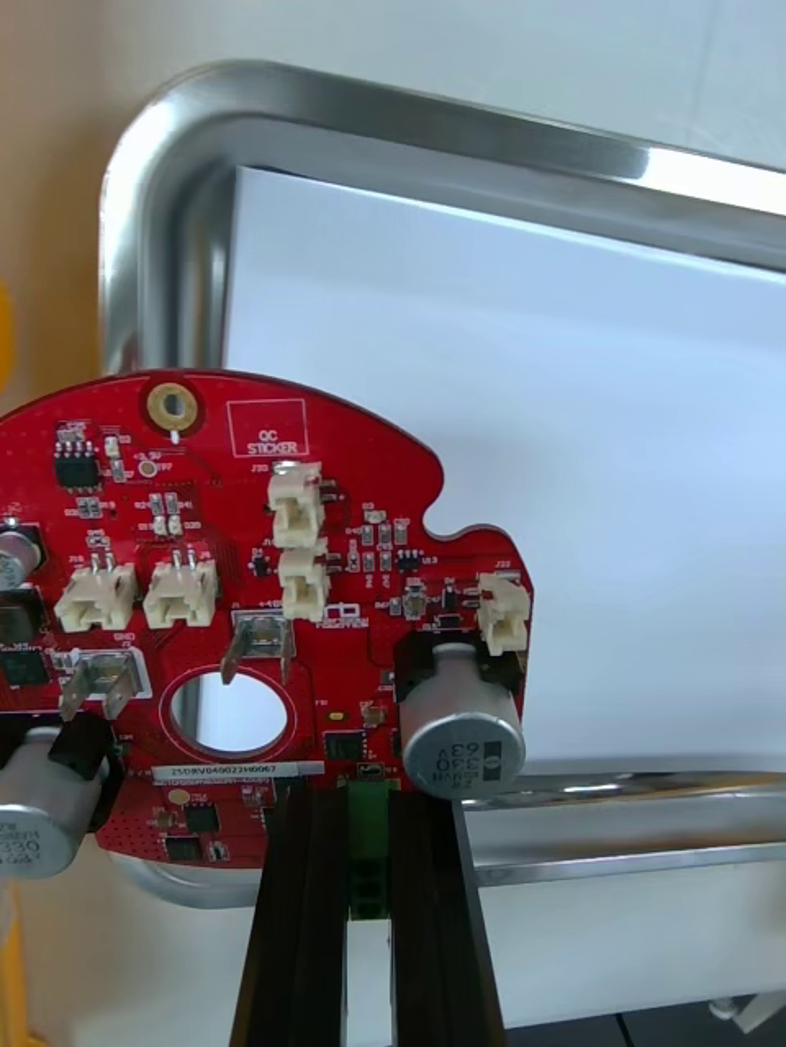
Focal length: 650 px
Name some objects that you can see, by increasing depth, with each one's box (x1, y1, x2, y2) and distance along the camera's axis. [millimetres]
- silver metal tray: [100, 62, 786, 885], 163 mm
- white paper sheet: [226, 172, 786, 767], 222 mm

